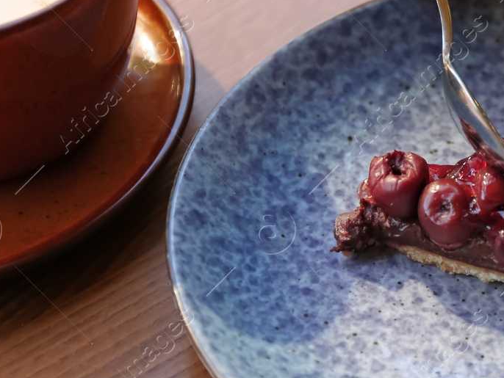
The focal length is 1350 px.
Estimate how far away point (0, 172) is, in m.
0.406
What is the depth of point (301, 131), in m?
0.441
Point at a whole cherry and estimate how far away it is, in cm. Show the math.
Pixel: (397, 183)
Edge pixels: (396, 218), (398, 151)
Size in pixels = √((398 − 396)² + (218 − 151)²) = 67 px
True size ≈ 2.0 cm
Distance from the camera = focal length × true size / size in pixels = 1350 × 2.0 / 67 = 40.3 cm
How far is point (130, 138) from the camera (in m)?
0.425
